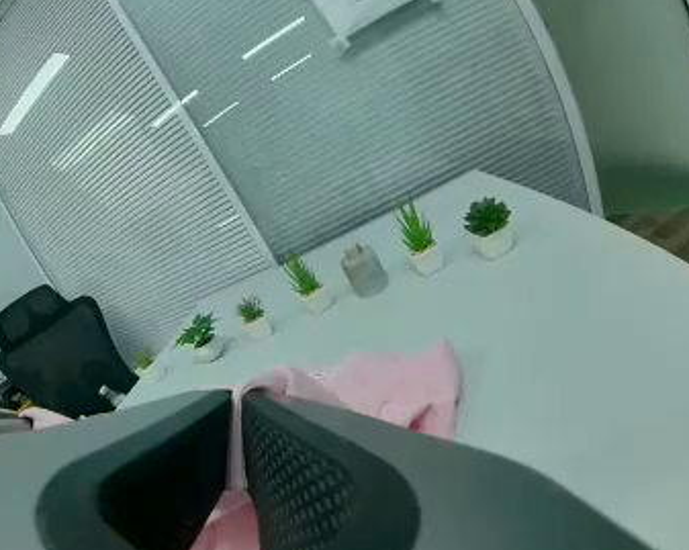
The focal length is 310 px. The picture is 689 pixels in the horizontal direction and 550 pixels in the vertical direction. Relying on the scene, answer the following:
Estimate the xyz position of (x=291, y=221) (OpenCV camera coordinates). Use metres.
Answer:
(-0.171, -0.176, 1.006)

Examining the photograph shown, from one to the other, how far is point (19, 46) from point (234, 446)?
1.668 metres

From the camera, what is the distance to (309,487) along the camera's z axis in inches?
2.90

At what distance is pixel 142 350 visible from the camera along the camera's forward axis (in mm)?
1247

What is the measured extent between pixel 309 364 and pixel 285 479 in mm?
414

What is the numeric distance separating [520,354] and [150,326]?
1340 millimetres

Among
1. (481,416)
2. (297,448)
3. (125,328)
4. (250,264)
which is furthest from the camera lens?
(125,328)

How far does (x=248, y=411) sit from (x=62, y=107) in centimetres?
138.1

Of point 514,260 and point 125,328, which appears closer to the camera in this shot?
point 514,260

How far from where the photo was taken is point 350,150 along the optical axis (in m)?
0.916

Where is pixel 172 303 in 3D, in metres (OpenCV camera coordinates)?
(-0.688, 0.132, 1.128)

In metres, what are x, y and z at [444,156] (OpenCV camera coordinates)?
(0.320, -0.352, 0.939)

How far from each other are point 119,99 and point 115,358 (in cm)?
108.8

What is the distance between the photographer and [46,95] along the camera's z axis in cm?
70.6

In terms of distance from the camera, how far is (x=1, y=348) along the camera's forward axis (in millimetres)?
724

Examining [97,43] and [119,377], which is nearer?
[97,43]

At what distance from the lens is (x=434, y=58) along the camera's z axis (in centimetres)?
81.5

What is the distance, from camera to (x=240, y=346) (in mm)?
634

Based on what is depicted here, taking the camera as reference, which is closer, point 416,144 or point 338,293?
point 338,293

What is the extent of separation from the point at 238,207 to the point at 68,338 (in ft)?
3.092

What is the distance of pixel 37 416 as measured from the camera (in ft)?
0.595

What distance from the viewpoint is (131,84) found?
2.471ft

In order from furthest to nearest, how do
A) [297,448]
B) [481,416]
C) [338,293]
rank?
1. [338,293]
2. [481,416]
3. [297,448]
